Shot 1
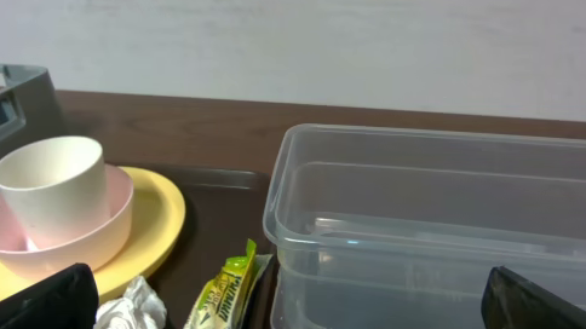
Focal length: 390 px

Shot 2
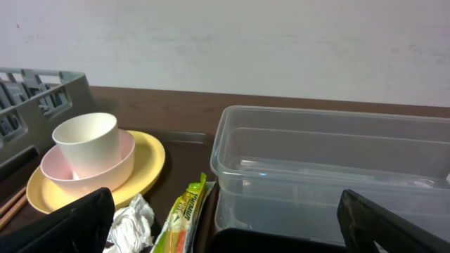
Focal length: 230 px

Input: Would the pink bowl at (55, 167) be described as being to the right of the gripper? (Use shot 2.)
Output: No
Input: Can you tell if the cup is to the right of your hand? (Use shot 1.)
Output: No
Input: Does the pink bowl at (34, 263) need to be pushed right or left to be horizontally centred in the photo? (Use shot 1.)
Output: Right
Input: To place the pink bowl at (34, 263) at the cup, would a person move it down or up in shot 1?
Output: Up
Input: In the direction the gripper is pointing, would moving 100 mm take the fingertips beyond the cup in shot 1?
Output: No
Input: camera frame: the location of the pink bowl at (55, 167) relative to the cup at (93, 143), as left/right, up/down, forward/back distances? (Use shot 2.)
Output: 66 mm left, 34 mm down and 27 mm forward
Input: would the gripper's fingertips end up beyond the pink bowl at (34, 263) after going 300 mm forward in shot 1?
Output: Yes
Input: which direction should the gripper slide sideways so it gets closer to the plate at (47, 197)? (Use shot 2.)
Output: Left
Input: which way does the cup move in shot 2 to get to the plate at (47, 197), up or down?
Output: Down
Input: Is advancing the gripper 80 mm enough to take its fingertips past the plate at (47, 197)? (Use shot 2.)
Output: No
